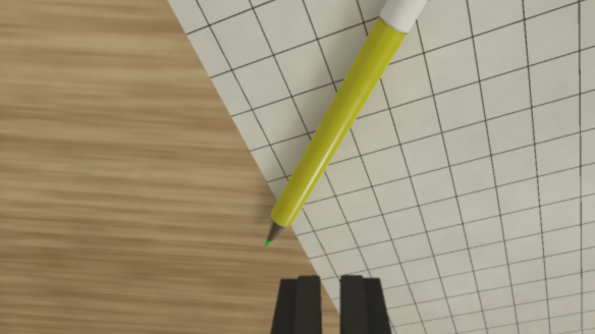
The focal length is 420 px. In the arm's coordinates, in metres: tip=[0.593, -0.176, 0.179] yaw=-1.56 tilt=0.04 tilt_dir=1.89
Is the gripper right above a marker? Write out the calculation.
Marker: pixel (348, 101)
Going straight down, the gripper lands at: (337, 138)
Gap right in the image: about 0.005 m
Gap up in the image: about 0.017 m
Image right, in the arm's axes = (cos(yaw), sin(yaw)) = (cos(-1.56), sin(-1.56)) = (0.011, -1.000)
Image up, in the arm's axes = (-sin(yaw), cos(yaw)) = (1.000, 0.011)
Move = gap right * image right + gap up * image up = 0.005 * (0.011, -1.000) + 0.017 * (1.000, 0.011) = (0.017, -0.005) m
New position = tip + move = (0.593, -0.176) + (0.017, -0.005) = (0.610, -0.181) m
Distance to move = sqrt(0.017^2 + (-0.005)^2) = 0.018 m
Lined up (within 0.02 m)? 0.018 < 0.02, so yes
